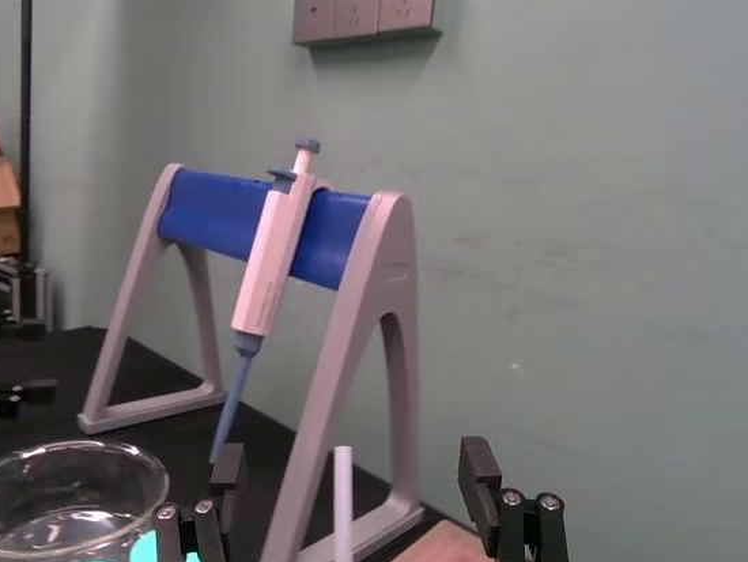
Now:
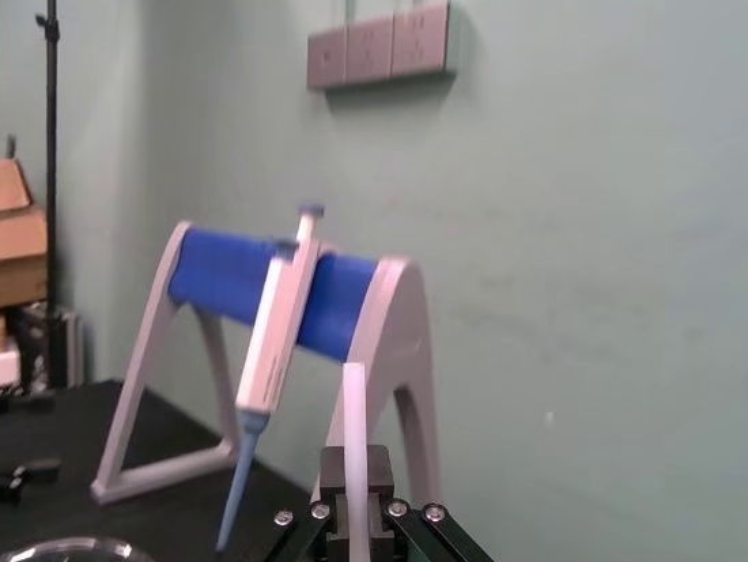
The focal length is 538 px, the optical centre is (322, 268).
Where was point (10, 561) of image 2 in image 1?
[21, 456]
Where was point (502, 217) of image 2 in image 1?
[479, 175]
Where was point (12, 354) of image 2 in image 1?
out of view
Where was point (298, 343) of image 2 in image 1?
[291, 273]
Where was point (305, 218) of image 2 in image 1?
[301, 153]
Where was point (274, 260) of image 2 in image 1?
[271, 190]
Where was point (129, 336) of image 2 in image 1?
[102, 292]
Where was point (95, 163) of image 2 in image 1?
[67, 115]
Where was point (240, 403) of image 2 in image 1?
[234, 328]
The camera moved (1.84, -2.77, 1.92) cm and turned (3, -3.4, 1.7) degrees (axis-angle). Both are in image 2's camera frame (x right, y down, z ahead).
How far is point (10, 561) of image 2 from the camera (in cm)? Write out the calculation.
In image 1: (21, 456)
Lens distortion: small
With the camera's turn undone = (21, 456) rotated by (-3, 3.4, -1.7) degrees = (62, 490)
Disparity in y = 490 - 561 = -71 px
Pixels from centre = 490 - 268 = 222 px
Depth = (focal length · move down - pixels from centre · move ahead) / disparity = (538 · (-2.77) - 222 · 1.92) / (-71) = (-1490.26 - 426.24) / (-71) = -1916.5 / (-71) = 27.0 cm
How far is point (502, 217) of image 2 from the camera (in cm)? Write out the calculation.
In image 1: (479, 175)
Lens distortion: small
With the camera's turn undone = (479, 175) rotated by (-3, 3.4, -1.7) degrees = (510, 197)
Disparity in y = 197 - 217 = -20 px
Pixels from centre = 197 - 268 = -71 px
Depth = (focal length · move down - pixels from centre · move ahead) / disparity = (538 · (-2.77) - (-71) · 1.92) / (-20) = (-1490.26 - (-136.32)) / (-20) = -1353.94 / (-20) = 67.7 cm
